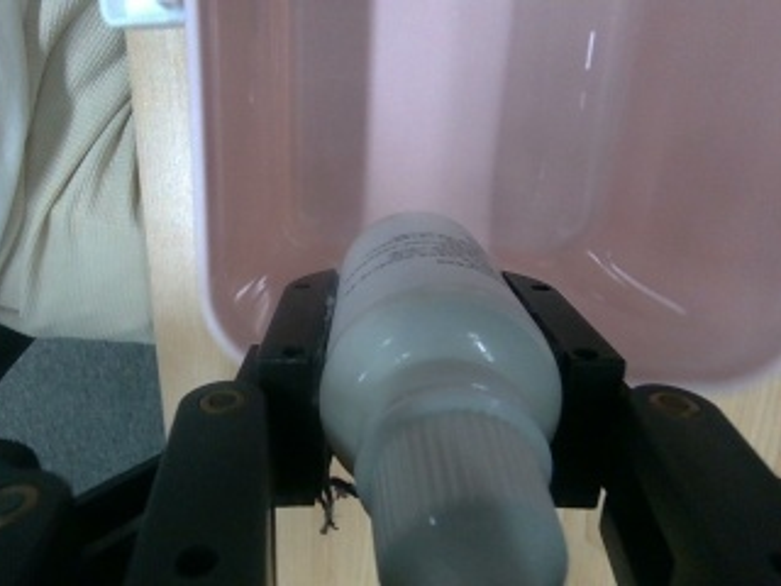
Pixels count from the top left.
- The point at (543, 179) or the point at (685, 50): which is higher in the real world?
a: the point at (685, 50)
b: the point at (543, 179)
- a
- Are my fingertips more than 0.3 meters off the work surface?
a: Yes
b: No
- b
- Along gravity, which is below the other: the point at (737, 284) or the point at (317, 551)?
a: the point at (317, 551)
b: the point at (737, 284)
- a
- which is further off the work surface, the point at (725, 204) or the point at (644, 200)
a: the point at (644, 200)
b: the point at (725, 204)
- b
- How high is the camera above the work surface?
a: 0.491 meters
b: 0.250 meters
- b
